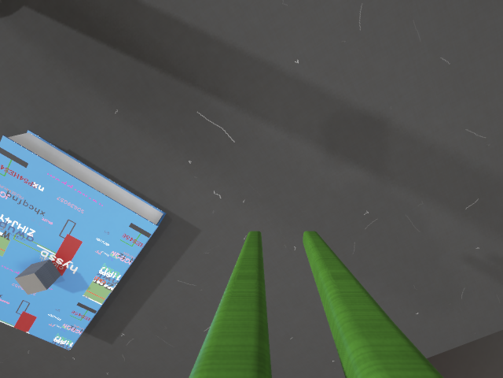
- Tell me the along-axis distance from the gripper's tips to the spot at pixel x=169, y=368.
- 15.7 cm
- Right or left: which way to slide the gripper toward the cube at x=38, y=276?
- Left
- Tell me which way, left or right, the TCP should go for the book at x=64, y=232.
- Left
- From the wrist cam's point of view, where is the spot at pixel x=169, y=368 relative to the gripper's aim, horizontally and vertically?
- 14.3 cm to the left; 34.3 cm down
- Is the gripper going to be short of the spot at pixel x=70, y=118 even after moving 30 cm in the direction it points? Write 1 for yes and 0 for no.
- 0
- How should I move — left/right, up/down — so the gripper aims at the spot at pixel x=70, y=118?
- 19.7 cm to the left; 3.7 cm up
- How far are the gripper fingertips from the spot at pixel x=469, y=25?
- 27.5 cm
- Robot self-check: advance 20 cm in gripper direction; still short of the cube at x=38, y=276? Write 1 for yes and 0 for no.
- 0
